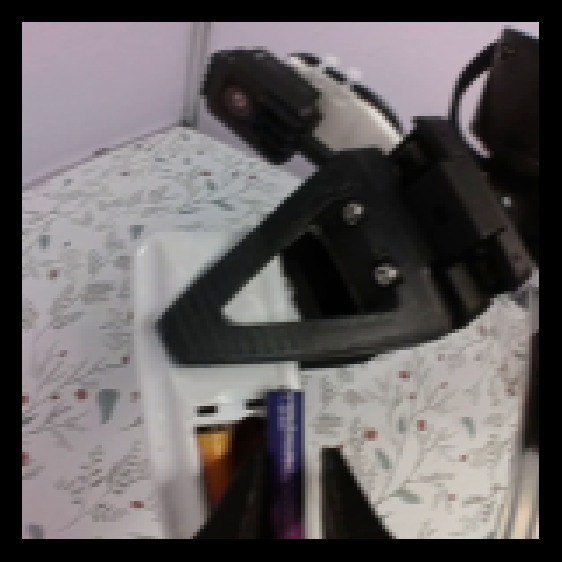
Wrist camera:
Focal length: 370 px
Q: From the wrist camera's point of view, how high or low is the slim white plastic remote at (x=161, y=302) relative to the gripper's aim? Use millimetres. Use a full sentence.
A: According to the wrist camera, the slim white plastic remote at (x=161, y=302) sits relative to the claw's center line at 39 mm up.
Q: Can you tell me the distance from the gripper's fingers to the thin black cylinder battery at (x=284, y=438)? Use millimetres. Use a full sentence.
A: The separation between the fingertips and the thin black cylinder battery at (x=284, y=438) measures 12 mm.
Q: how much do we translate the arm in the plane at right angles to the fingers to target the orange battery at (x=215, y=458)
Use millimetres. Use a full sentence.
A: The in-plane displacement between the gripper axis and the orange battery at (x=215, y=458) amounts to 21 mm left and 6 mm up.
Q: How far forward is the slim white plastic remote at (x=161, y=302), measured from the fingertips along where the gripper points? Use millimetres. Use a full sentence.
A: Looking down the gripper's axis, the fingertips are behind the slim white plastic remote at (x=161, y=302) by 24 mm.
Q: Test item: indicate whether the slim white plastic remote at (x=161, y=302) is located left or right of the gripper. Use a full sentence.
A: To grasp the slim white plastic remote at (x=161, y=302), the jaws have to slide left.
